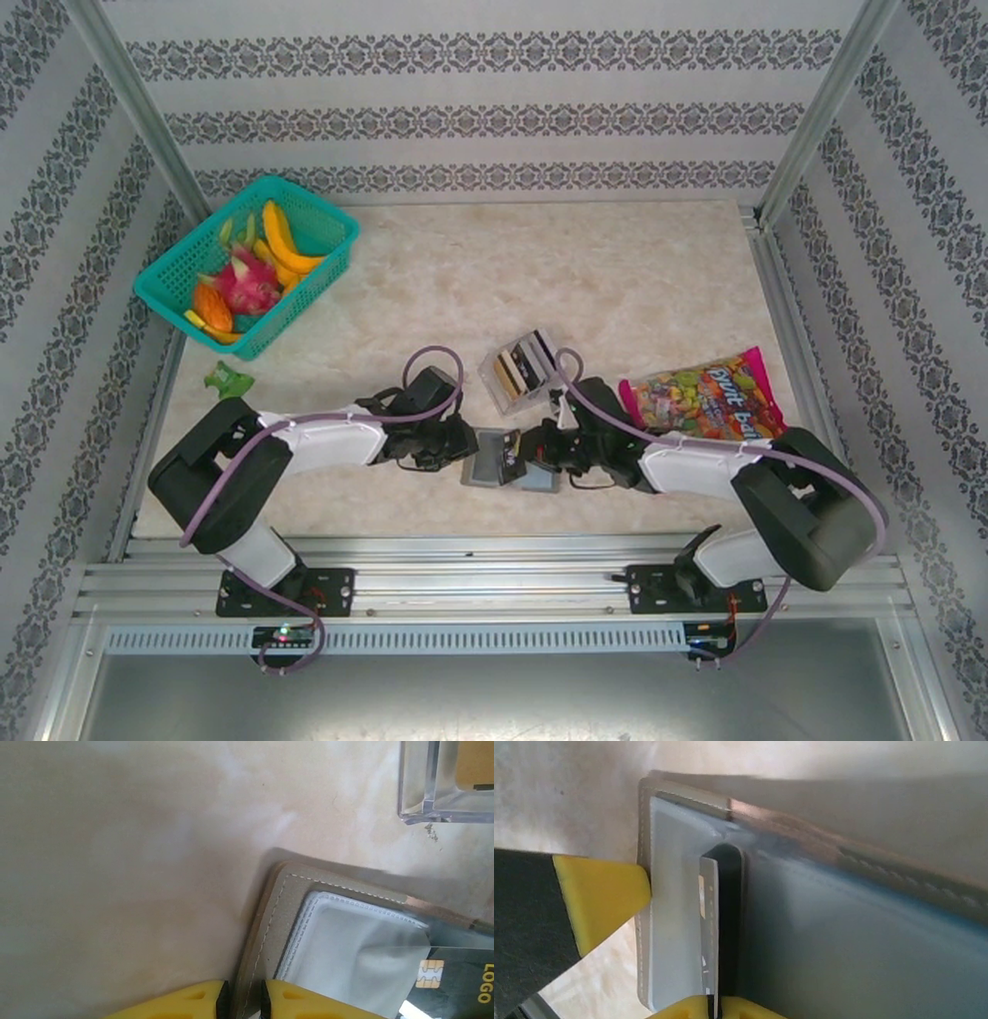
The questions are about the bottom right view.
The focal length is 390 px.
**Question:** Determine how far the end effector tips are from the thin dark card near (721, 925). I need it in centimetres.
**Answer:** 2.4

